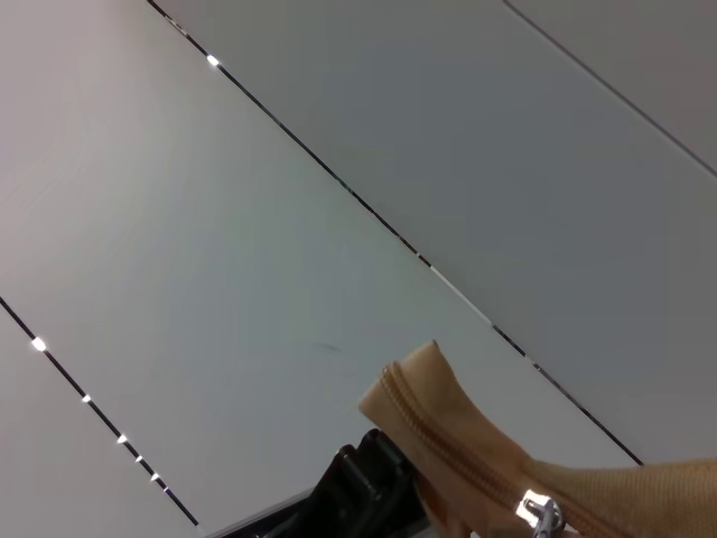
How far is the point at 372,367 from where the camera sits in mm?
812

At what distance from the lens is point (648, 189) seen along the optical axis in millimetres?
523

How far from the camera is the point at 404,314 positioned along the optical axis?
0.840 m

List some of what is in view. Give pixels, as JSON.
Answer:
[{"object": "zipper", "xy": [448, 443]}]

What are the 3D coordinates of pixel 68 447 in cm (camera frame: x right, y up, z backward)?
(-32.2, -19.2, -74.2)

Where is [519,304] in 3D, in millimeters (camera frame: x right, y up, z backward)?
(174, -38, -773)

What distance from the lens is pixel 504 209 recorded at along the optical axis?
672 mm

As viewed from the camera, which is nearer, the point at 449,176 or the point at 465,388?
the point at 449,176

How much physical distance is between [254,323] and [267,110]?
0.300 meters

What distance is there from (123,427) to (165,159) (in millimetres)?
342

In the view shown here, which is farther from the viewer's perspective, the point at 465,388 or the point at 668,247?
the point at 465,388

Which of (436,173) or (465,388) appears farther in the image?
(465,388)

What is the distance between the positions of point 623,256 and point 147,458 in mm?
535

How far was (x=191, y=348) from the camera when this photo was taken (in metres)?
0.797

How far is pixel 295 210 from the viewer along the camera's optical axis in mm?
876

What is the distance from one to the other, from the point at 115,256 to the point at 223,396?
0.220 meters

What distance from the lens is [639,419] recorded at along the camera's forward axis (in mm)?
748

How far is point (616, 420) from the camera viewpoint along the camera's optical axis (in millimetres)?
784
